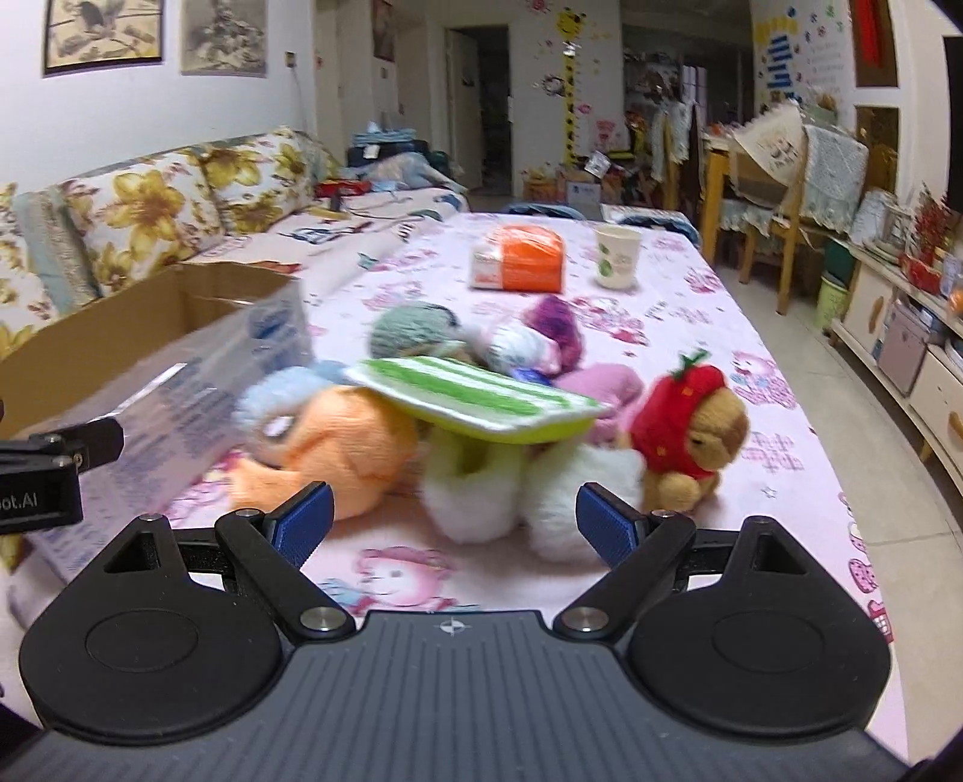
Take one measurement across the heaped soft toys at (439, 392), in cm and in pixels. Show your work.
Physical size ≈ 10.7 cm
Edge pixels: (350, 368), (584, 432)
Size in the image = √((584 − 350)² + (432 − 368)²) = 243 px
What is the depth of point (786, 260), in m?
1.57
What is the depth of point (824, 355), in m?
1.36
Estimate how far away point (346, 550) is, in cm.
19.6
